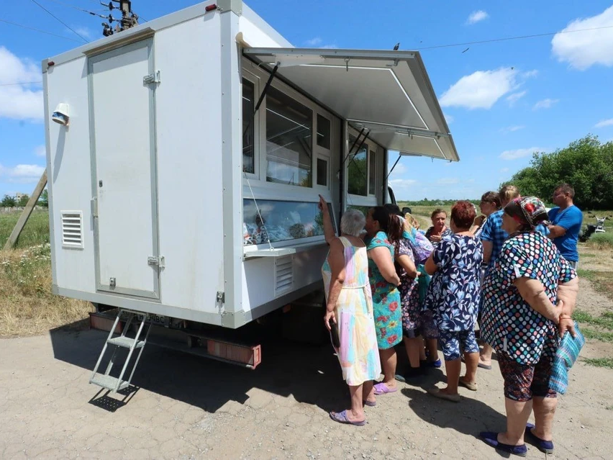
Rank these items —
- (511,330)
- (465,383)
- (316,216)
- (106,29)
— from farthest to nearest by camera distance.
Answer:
1. (106,29)
2. (316,216)
3. (465,383)
4. (511,330)

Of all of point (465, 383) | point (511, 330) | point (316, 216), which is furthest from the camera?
point (316, 216)

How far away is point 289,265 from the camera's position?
3119 millimetres

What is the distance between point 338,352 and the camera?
2.71 m

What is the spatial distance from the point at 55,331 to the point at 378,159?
5.76m

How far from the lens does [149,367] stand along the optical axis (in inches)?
148

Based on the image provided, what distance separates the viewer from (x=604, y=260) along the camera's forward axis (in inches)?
416

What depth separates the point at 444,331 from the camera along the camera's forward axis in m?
2.96

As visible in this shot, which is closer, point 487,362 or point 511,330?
point 511,330

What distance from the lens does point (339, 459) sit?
7.87 feet

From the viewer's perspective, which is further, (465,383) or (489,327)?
(465,383)

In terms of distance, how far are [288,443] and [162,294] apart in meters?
1.45

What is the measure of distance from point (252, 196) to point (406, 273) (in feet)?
5.13

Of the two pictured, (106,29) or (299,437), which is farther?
(106,29)

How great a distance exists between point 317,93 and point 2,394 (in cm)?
407

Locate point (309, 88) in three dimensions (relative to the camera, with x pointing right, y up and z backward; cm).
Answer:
(3, 136, -344)

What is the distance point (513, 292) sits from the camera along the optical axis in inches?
88.6

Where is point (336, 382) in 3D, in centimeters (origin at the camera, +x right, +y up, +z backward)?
(29, -146, -343)

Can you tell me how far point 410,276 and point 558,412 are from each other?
1.60 meters

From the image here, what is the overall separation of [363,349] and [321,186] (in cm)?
221

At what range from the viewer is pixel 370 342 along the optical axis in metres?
2.69

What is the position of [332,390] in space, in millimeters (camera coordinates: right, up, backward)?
(240, -1474, -3279)

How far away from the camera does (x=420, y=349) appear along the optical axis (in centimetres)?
366
